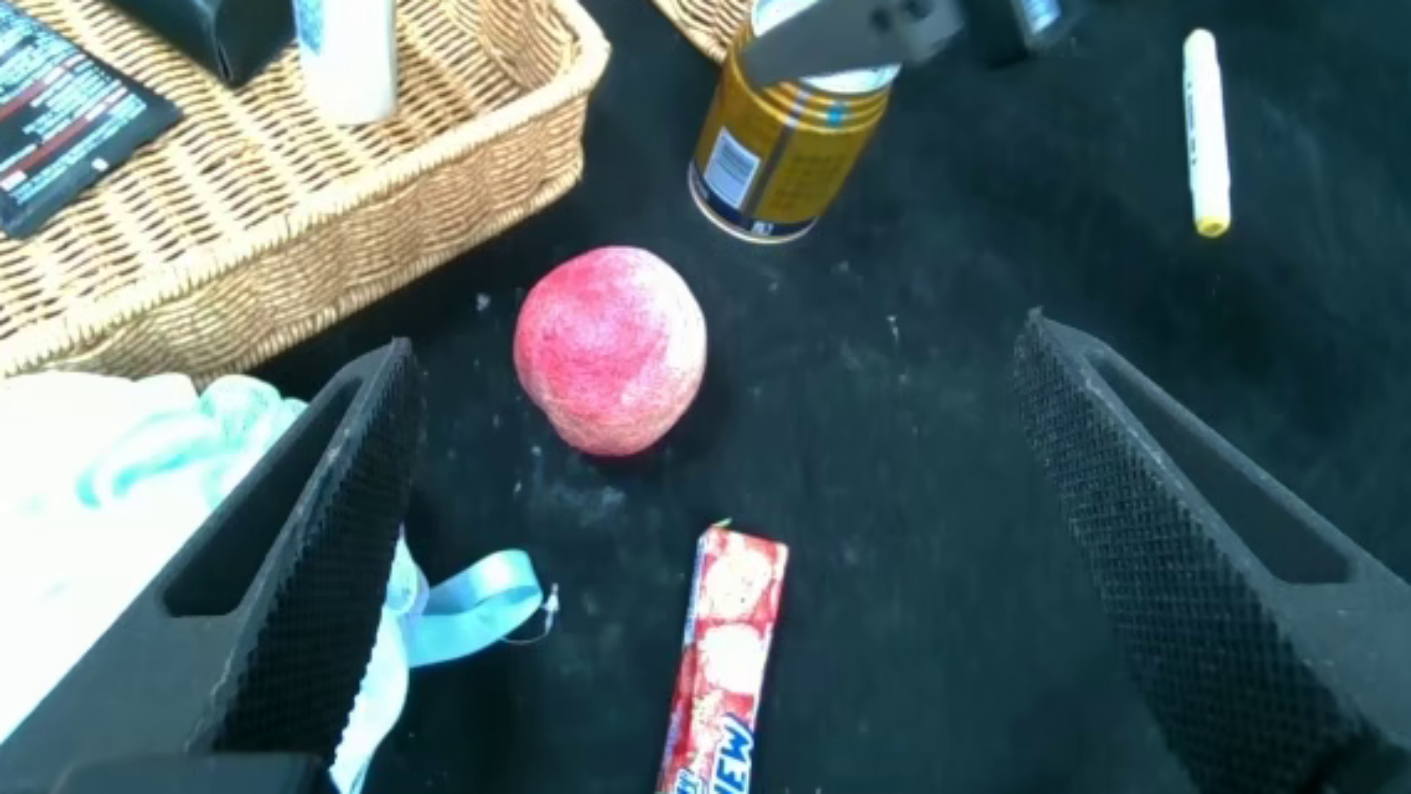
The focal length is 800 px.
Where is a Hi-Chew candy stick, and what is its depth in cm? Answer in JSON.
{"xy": [725, 668], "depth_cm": 26.0}
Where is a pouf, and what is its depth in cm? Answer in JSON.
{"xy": [23, 457], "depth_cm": 17.8}
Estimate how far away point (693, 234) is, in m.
0.36
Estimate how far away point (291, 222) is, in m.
0.24
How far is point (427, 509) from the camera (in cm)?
28.3
